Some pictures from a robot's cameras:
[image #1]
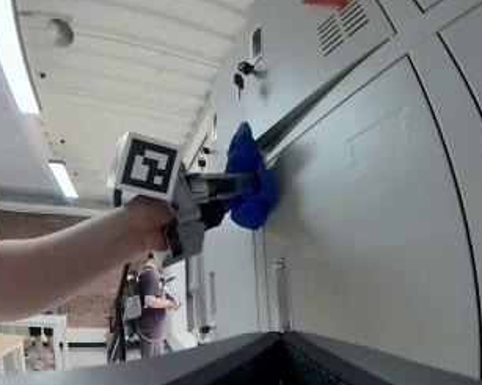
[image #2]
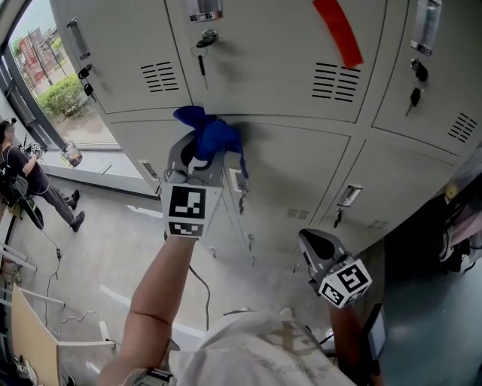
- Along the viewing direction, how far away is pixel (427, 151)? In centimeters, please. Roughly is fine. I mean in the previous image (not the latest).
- 14 cm
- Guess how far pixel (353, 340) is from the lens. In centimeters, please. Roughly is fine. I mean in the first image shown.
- 17 cm
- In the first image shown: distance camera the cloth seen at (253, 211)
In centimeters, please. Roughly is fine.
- 34 cm
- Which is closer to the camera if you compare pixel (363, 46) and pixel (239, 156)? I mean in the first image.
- pixel (363, 46)
